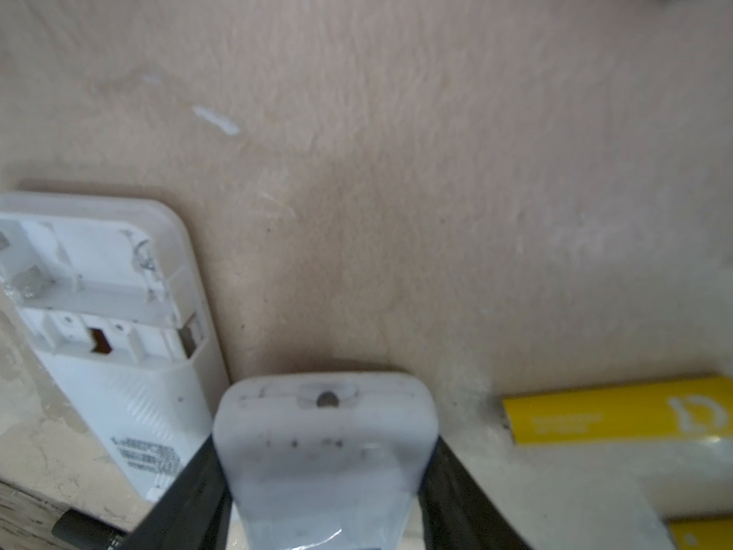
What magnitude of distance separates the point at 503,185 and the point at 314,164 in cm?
3.5

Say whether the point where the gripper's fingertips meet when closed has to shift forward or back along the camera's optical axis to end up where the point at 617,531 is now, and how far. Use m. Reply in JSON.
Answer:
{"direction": "forward", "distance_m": 0.018}

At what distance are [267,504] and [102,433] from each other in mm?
66

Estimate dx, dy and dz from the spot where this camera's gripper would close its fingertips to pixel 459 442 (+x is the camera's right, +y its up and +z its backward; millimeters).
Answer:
(42, 1, -5)

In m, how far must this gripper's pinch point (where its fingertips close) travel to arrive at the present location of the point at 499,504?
0.067

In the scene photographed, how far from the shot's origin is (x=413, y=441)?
7.2 cm

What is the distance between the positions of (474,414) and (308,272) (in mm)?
60

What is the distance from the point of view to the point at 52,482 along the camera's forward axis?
18.1cm

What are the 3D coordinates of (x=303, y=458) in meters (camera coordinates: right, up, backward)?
(-0.015, -0.039, -0.069)

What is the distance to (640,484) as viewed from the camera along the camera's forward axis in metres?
0.099

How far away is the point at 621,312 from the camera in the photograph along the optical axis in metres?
0.070

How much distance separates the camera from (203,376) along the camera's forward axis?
0.265 feet

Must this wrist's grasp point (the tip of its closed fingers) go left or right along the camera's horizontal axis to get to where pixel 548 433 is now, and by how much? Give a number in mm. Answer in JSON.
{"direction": "right", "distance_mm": 56}

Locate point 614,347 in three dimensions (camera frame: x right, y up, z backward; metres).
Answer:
(0.052, -0.014, -0.075)

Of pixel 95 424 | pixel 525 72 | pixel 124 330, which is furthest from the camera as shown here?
pixel 95 424

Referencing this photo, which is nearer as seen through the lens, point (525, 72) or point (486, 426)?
point (525, 72)

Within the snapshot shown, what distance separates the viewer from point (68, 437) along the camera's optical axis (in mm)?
142

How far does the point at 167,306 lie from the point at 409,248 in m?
0.060

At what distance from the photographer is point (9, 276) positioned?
0.225ft

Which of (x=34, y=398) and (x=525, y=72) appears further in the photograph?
(x=34, y=398)

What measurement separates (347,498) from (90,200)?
0.094m

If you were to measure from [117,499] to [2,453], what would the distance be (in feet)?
0.277

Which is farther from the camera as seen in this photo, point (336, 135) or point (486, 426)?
point (486, 426)

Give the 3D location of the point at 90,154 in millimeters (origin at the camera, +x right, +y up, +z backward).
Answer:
(-64, 26, -62)

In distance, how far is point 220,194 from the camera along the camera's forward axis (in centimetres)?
6.4

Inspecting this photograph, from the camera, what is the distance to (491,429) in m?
0.095

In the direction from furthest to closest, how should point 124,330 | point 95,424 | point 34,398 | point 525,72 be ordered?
1. point 34,398
2. point 95,424
3. point 124,330
4. point 525,72
